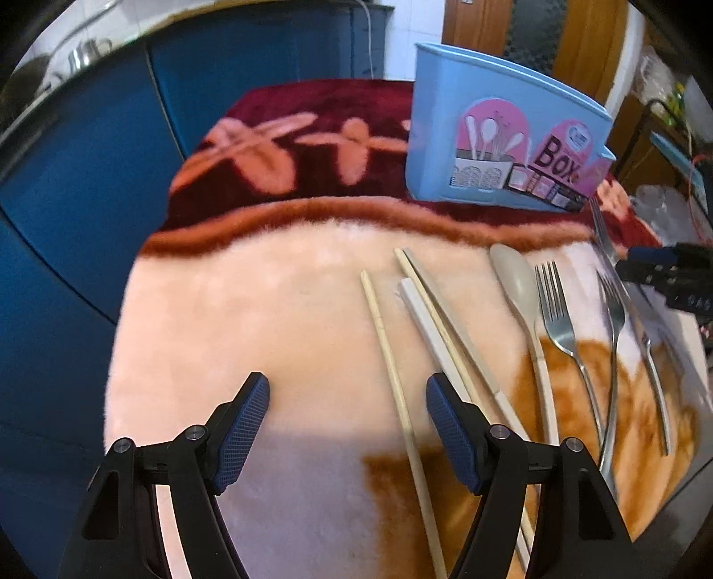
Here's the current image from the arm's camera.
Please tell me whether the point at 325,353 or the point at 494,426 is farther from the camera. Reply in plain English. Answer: The point at 325,353 is further away.
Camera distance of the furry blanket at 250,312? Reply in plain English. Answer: 133 mm from the camera.
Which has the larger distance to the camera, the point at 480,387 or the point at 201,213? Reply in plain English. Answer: Farther: the point at 201,213
